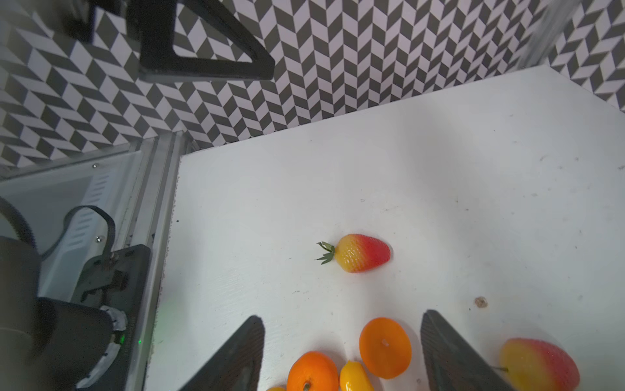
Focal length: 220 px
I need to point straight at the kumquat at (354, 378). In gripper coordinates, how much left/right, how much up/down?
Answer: right by 0.025 metres, down by 0.115 metres
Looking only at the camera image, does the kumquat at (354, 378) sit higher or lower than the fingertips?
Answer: lower
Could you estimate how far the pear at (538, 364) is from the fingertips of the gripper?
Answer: 0.200 metres
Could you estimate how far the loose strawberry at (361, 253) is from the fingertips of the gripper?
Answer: 0.147 metres
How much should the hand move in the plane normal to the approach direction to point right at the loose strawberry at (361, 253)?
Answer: right by 0.042 metres, down by 0.066 metres
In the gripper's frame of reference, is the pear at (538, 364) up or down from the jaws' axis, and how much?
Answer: down by 0.098 metres
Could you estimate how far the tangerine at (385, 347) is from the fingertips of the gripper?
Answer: 0.134 metres
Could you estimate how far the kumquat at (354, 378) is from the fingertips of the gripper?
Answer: 0.124 metres
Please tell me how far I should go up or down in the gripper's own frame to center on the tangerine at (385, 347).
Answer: down by 0.108 metres
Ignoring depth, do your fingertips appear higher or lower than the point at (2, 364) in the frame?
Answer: higher
